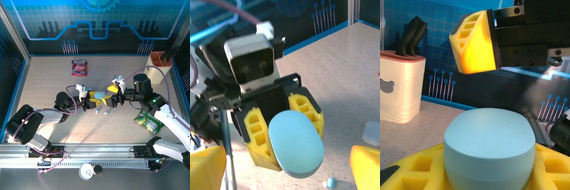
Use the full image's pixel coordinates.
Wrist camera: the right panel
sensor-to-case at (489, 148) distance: 53 mm.
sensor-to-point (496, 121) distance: 74 mm.
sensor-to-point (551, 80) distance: 654 mm.
